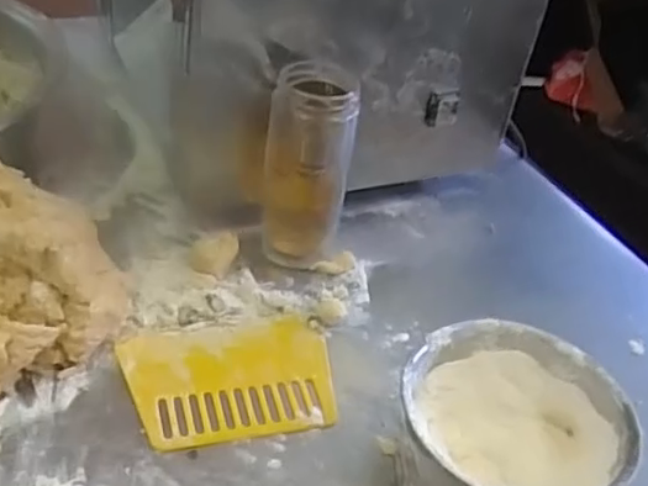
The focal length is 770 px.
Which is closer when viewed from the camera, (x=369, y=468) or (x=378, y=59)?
(x=369, y=468)

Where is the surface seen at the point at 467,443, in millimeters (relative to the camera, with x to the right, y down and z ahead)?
(102, 143, 554)

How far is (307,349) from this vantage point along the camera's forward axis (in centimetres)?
65.2

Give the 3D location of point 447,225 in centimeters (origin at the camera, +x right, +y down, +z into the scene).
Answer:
(13.2, -1.9, 82.8)

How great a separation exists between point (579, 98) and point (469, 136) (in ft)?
6.510

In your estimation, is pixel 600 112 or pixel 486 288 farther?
pixel 600 112

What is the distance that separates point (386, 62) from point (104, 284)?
33.0 centimetres

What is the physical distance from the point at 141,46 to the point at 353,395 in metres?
0.564

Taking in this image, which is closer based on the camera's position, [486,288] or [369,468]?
[369,468]

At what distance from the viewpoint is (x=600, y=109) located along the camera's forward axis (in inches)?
101.64

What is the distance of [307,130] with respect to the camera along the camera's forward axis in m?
0.663

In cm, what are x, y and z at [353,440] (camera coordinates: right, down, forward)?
(2.2, 15.1, 58.7)

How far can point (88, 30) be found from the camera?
3.611ft

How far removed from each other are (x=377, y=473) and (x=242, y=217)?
0.313m

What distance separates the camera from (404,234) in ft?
2.666

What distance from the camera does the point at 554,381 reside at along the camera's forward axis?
58.1 cm

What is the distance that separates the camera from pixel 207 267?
69.8cm

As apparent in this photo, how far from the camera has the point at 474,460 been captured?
0.544 metres

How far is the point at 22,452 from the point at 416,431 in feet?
0.910

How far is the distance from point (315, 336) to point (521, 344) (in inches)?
6.98

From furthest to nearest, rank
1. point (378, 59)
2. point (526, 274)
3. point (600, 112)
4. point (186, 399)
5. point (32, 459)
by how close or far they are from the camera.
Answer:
1. point (600, 112)
2. point (526, 274)
3. point (378, 59)
4. point (186, 399)
5. point (32, 459)

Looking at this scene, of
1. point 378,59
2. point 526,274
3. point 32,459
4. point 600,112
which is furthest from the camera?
point 600,112

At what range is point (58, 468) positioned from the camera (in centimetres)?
53.1
